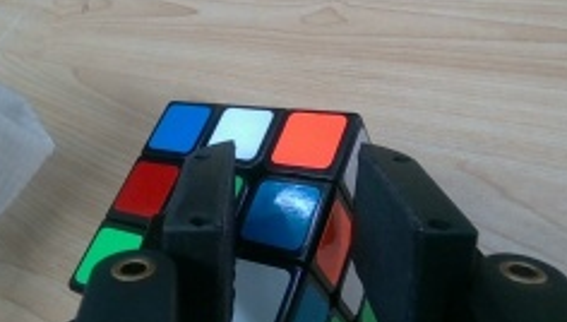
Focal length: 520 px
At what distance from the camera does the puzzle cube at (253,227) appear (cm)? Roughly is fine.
approx. 10 cm
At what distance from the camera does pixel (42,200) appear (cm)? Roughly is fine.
approx. 22 cm
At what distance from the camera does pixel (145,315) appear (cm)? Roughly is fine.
approx. 6 cm
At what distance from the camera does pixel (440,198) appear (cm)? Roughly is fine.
approx. 8 cm
